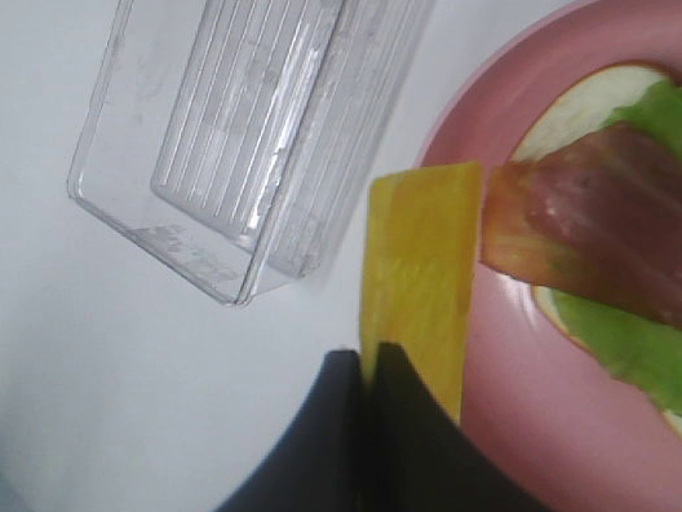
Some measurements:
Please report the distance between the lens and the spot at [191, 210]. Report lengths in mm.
Its depth is about 368 millimeters.
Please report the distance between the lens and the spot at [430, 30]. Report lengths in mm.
Its depth is about 290 millimeters.
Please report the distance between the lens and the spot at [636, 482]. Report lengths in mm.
Its depth is about 246 millimeters.
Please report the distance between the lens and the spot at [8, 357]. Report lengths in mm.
Its depth is about 467 millimeters.
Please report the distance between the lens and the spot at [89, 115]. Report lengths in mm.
Its depth is about 341 millimeters.
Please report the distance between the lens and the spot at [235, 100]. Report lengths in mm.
Its depth is about 349 millimeters.
